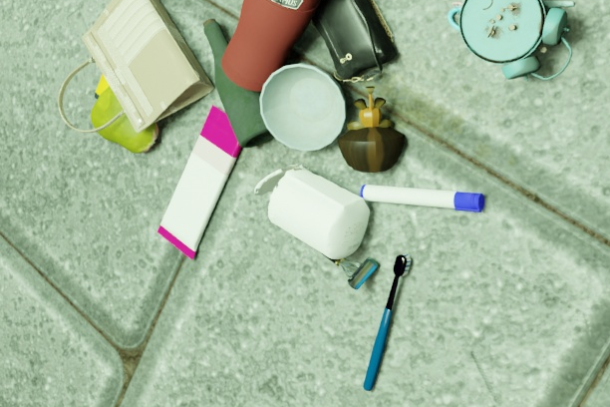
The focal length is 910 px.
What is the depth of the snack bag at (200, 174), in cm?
120.4
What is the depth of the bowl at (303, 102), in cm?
109.1
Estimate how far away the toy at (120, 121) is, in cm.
126.7
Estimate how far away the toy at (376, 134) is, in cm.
103.7
